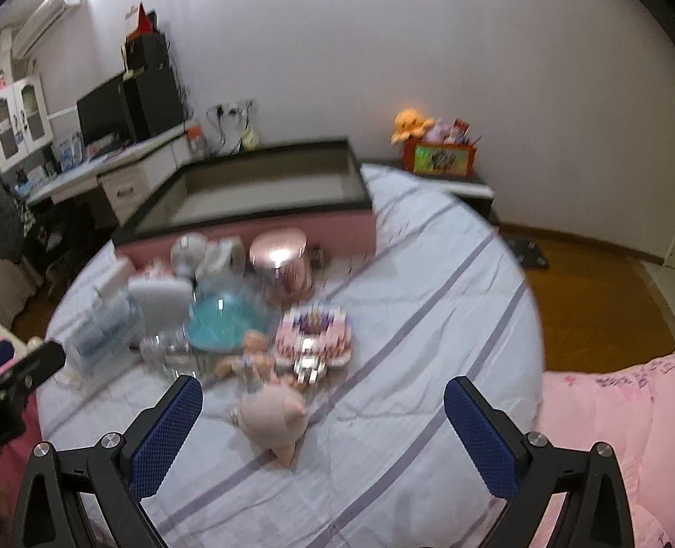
**Question:** How distant is the surface at (126, 266) from the surface at (300, 450)?
(A) 0.12 m
(B) 0.25 m
(C) 1.00 m
(D) 0.50 m
**Answer:** B

**Question:** Looking from the camera, how much further away is the round striped table near (421, 304) than the surface at (520, 353)?
(A) 0.05 m
(B) 0.02 m
(C) 0.03 m
**Answer:** A

**Question:** Is the surface at (553, 262) nearer than 2 m to the camera or not?
(A) Yes
(B) No
**Answer:** A

**Question:** Quick one: depth of the surface at (300, 450)?
(A) 0.09 m
(B) 0.14 m
(C) 0.06 m
(D) 0.04 m
**Answer:** B

**Question:** Quick one: depth of the surface at (457, 156)?
(A) 1.14 m
(B) 0.54 m
**Answer:** A

**Question:** How far from the camera would you say the surface at (388, 198) is?
(A) 0.21 m
(B) 0.36 m
(C) 0.13 m
(D) 0.61 m
**Answer:** B

**Question:** Estimate the distance from the camera to the surface at (317, 112).
(A) 6.17 m
(B) 1.28 m
(C) 13.57 m
(D) 2.81 m
**Answer:** B

